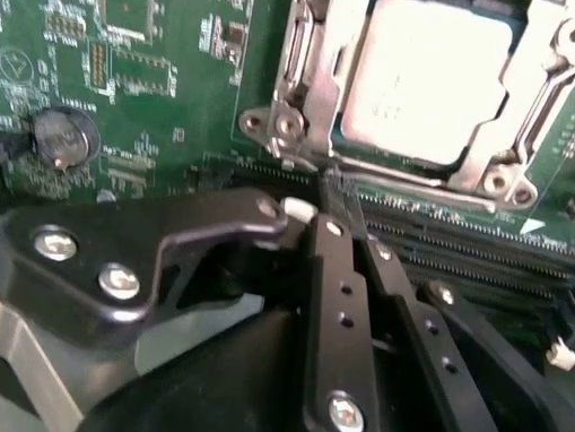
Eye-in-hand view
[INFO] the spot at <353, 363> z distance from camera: 7 cm
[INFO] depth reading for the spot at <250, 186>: 16 cm
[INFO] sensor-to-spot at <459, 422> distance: 7 cm
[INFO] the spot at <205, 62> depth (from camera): 14 cm
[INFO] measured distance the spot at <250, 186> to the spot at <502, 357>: 10 cm
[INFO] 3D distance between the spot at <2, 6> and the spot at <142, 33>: 5 cm
